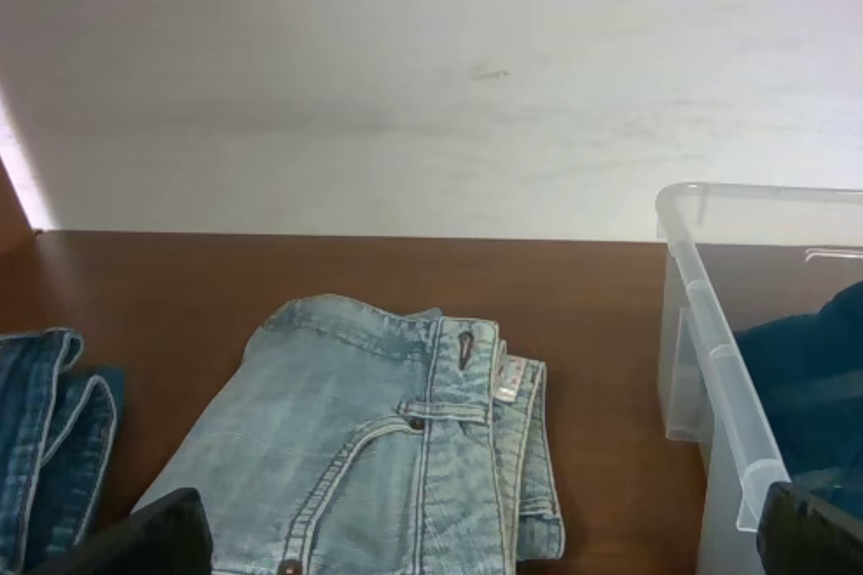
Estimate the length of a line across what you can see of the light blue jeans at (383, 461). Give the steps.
Actual size ≈ 19.8 cm
Edge pixels: (170, 461), (549, 461)
Size in the image = 549 - 170 = 379 px
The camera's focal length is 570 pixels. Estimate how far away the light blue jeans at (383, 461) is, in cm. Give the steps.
Distance from the camera = focal length × actual size / size in the image = 570 × 19.8 / 379 = 29.8 cm
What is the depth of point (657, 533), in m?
0.295
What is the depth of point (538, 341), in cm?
45.5
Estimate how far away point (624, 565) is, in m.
0.279
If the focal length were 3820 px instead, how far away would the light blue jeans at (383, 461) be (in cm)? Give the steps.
Distance from the camera = focal length × actual size / size in the image = 3820 × 19.8 / 379 = 199.6 cm
